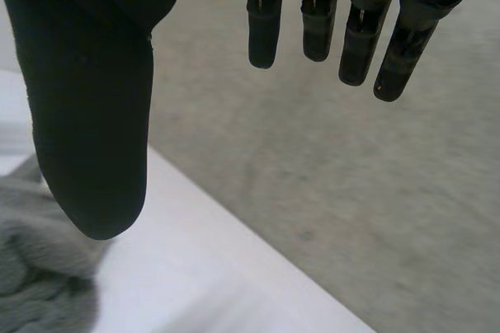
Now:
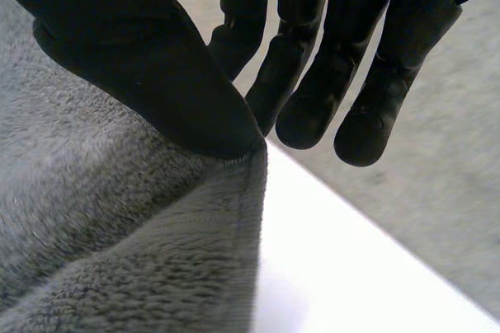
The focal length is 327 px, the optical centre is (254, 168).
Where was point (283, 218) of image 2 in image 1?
[232, 275]
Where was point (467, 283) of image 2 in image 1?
[379, 324]
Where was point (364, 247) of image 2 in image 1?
[299, 298]
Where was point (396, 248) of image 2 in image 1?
[324, 297]
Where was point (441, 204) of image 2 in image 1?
[359, 259]
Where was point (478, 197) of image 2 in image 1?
[385, 253]
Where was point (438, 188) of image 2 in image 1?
[356, 246]
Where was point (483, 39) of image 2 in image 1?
[384, 135]
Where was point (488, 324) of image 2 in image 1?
out of view
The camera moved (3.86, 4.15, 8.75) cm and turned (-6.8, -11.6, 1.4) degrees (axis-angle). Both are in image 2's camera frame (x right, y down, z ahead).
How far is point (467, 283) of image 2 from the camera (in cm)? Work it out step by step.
Same point in image 1: (379, 324)
Lens distortion: small
Corrected for the turn = (379, 324) rotated by (6.8, 11.6, -1.4) degrees = (457, 288)
Parallax in x = 457 - 467 = -10 px
Pixels from centre = 457 - 254 = 203 px
Depth = (focal length * move right - pixels from centre * move ahead) / parallax = (327 * 3.86 - 203 * 8.75) / (-10) = (1262.22 - 1776.25) / (-10) = -514.03 / (-10) = 51.4 cm
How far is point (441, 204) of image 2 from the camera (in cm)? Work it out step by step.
Same point in image 1: (359, 259)
Lens distortion: small
Corrected for the turn = (359, 259) rotated by (6.8, 11.6, -1.4) degrees = (436, 221)
Parallax in y = 221 - 204 = 17 px
Pixels from centre = 221 - 168 = 53 px
Depth = (focal length * move down - pixels from centre * move ahead) / parallax = (327 * 4.15 - 53 * 8.75) / 17 = (1357.05 - 463.75) / 17 = 893.3 / 17 = 52.5 cm
